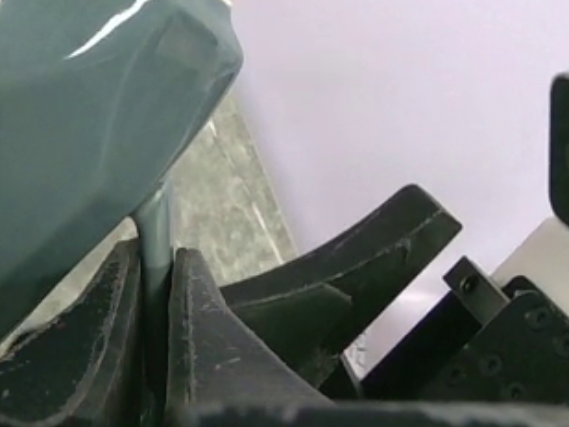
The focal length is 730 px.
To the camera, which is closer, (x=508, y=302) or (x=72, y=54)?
(x=72, y=54)

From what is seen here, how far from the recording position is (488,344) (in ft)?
0.584

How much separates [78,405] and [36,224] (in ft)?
0.157

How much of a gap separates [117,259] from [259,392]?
0.060 metres

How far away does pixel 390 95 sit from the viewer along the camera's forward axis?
0.764 meters

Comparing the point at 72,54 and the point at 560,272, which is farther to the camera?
the point at 560,272

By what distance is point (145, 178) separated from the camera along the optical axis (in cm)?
11.8

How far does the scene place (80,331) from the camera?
95mm

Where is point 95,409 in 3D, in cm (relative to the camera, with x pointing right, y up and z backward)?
(-1.8, -1.9, -7.0)

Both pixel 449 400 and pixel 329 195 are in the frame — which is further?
pixel 329 195

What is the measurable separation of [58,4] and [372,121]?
0.698 m

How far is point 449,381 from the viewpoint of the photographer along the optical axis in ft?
0.590

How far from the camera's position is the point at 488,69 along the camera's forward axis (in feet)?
2.327

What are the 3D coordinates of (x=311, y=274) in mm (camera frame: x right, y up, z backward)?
(7, -16, -193)

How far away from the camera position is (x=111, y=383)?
0.262 ft

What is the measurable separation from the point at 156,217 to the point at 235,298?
67 millimetres

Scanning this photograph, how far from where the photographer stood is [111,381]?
8.0cm

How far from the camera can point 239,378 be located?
83 mm

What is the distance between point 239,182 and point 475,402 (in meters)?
0.604

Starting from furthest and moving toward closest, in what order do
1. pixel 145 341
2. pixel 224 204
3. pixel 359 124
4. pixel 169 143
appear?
pixel 359 124 → pixel 224 204 → pixel 169 143 → pixel 145 341

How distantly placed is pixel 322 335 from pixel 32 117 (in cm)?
11.5

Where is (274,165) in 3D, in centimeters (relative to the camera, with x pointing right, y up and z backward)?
(-1.3, 5.5, -83.3)

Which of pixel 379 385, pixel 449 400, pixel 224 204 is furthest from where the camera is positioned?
pixel 224 204
